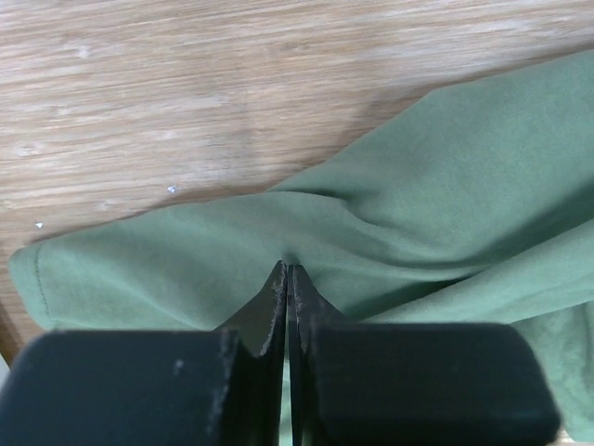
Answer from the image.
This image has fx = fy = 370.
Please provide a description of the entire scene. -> A muted green cloth lies loosely with several soft folds across a light brown wood-grain surface. The dark jaws of a gripper extend into view from the bottom, with their narrow tips over the fabric. A few small light specks are visible on the wooden surface.
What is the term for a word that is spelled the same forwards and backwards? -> A palindrome.
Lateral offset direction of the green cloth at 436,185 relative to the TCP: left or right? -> right
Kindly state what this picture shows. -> The picture shows dark gripper jaws positioned over a rumpled green cloth on a wood-grain surface.
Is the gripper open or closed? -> The gripper appears to be closed, as its tips are together.
